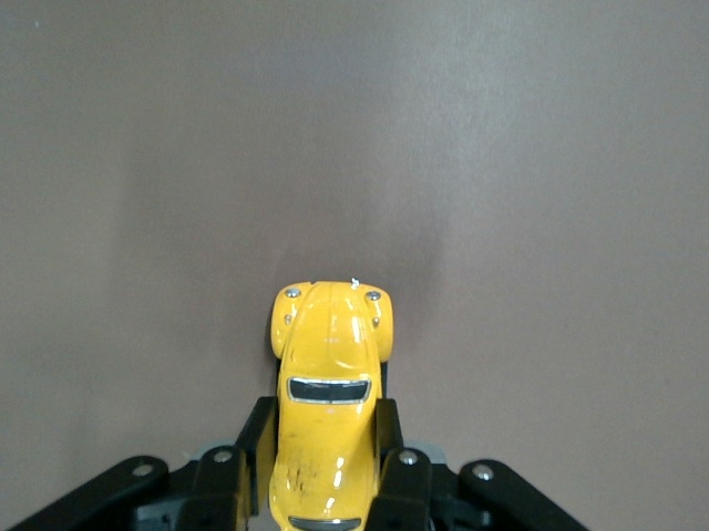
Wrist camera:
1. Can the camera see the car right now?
Yes
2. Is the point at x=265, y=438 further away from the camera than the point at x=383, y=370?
No
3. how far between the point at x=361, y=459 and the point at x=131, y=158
Roughly 15.2 centimetres.
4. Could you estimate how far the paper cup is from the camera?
I'd need a view that shows the paper cup, and this one doesn't.
